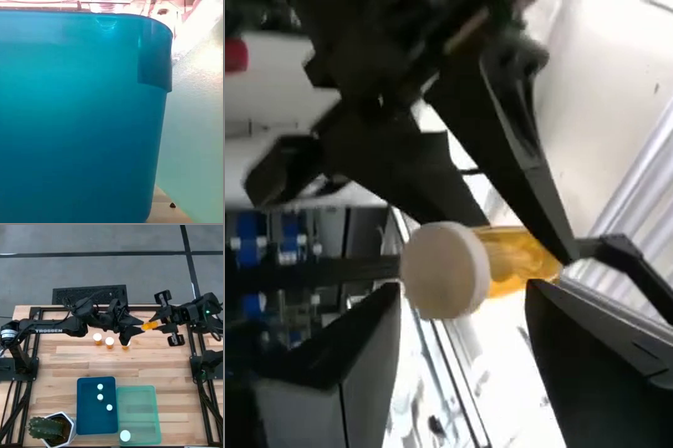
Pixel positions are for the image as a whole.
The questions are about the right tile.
### how much do we translate the arm in the plane at right angles to the fingers to target the white cap near x=445, y=269
Reply in plain English.
You point straight at the white cap near x=445, y=269 after moving 5 mm to the left and 11 mm up.

